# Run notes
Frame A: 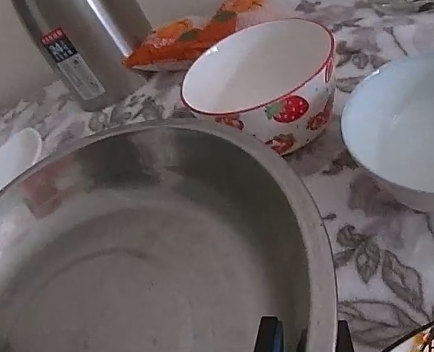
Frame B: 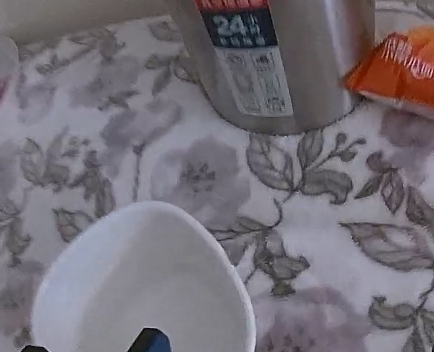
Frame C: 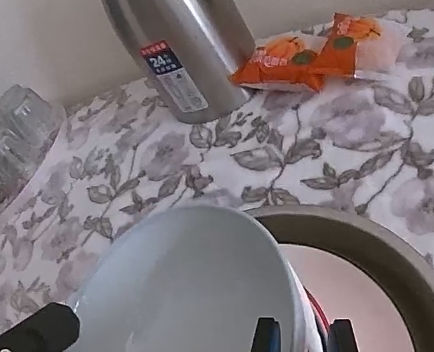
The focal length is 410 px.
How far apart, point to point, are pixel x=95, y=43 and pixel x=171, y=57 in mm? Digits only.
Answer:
281
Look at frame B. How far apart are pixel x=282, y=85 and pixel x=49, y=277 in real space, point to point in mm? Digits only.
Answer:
166
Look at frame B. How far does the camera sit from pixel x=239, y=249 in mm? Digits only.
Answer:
238
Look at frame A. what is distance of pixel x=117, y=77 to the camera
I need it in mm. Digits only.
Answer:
451
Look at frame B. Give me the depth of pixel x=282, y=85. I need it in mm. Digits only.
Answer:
231
